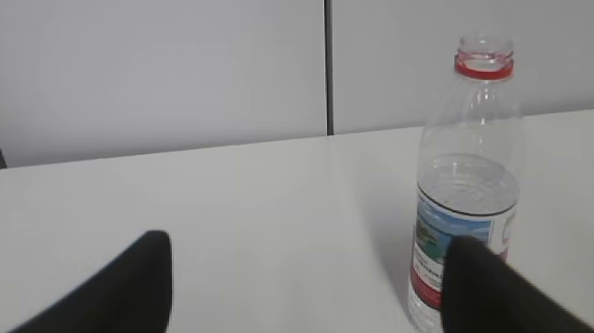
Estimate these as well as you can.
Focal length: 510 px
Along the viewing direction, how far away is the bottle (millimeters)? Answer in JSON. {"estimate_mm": 301}
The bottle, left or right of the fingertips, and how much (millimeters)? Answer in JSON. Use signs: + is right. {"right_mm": 93}
